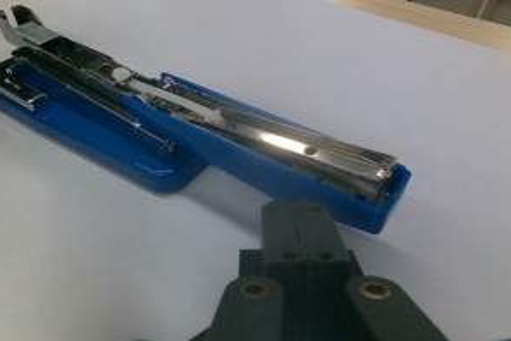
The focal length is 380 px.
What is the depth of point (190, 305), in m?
0.128
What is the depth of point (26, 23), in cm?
18.8
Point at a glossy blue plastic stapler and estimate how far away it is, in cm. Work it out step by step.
Pixel: (157, 126)
Opposite edges: (163, 191), (205, 87)
Apparent size = sqrt((205 - 163)^2 + (191 - 87)^2) = 112 px
True size ≈ 4.7 cm
Depth = focal length * true size / apparent size = 380 * 4.7 / 112 = 15.9 cm
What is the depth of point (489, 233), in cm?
14.9
